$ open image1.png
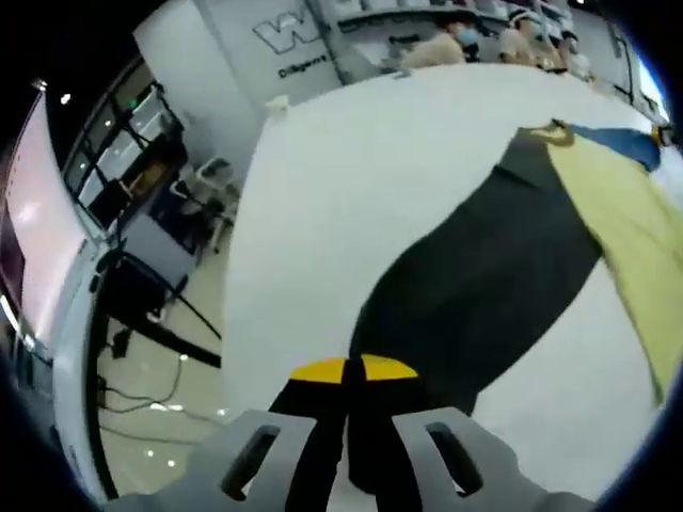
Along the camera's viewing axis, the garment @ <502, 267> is 5 inches out.
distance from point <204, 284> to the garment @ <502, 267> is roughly 72 inches
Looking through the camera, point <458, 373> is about 4 inches away.
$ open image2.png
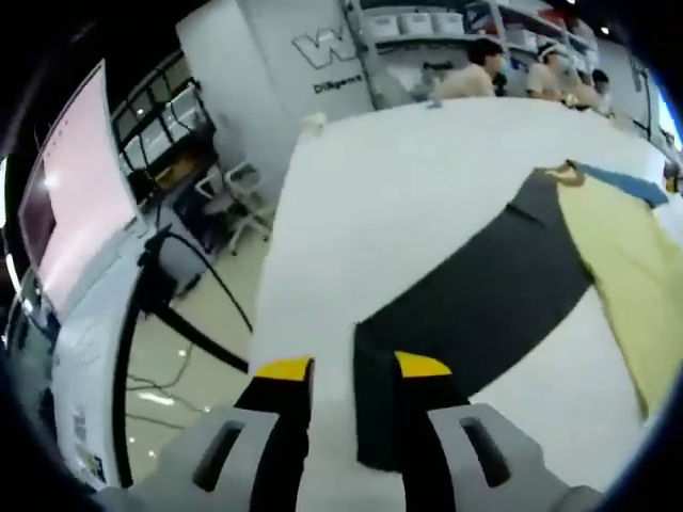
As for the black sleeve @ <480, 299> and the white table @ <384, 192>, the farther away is the white table.
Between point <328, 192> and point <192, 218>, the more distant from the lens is point <192, 218>.
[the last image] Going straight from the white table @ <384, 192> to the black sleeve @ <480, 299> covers 9 inches.
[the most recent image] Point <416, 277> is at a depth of 8 inches.
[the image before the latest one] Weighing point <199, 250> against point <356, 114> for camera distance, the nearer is point <356, 114>.
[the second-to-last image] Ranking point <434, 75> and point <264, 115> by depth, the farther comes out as point <264, 115>.
